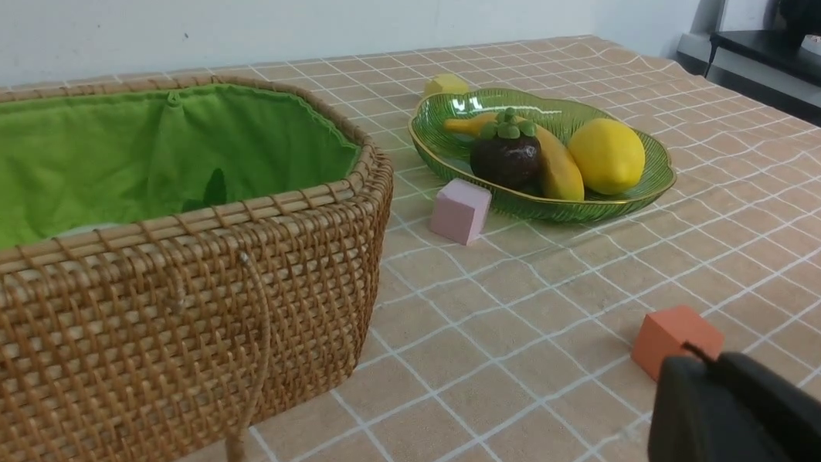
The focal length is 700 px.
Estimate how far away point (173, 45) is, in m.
0.780
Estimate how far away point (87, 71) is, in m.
0.736
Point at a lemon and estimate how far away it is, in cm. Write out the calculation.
Position in the image: (605, 148)
Opposite edges: (592, 119), (625, 190)
Apparent span = √((625 − 592)² + (190 − 119)²) = 78 px
True span ≈ 7.4 cm
Distance = focal length × true span ÷ apparent span = 700 × 7.4 ÷ 78 = 66.4 cm
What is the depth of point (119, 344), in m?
0.283
